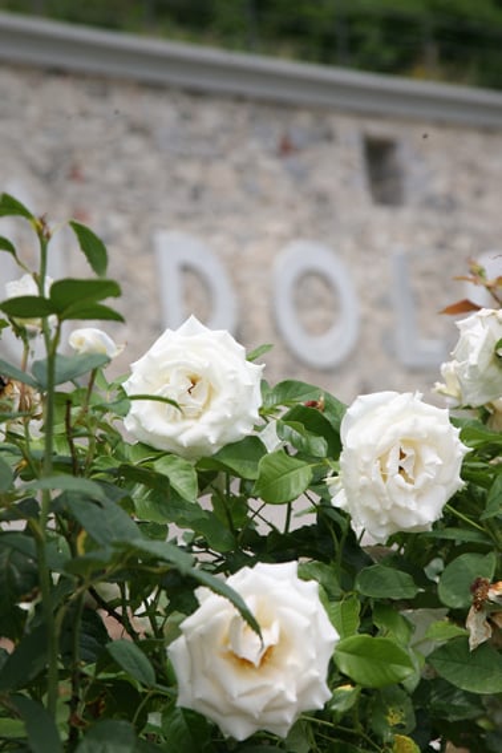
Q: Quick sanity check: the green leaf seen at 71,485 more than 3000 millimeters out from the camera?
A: No
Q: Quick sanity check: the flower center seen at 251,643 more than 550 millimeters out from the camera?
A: Yes
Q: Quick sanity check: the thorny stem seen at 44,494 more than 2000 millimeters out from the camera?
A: No
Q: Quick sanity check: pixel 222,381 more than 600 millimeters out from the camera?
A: Yes
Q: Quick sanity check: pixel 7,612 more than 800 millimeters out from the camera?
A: Yes
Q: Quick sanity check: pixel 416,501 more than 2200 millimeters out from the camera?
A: No
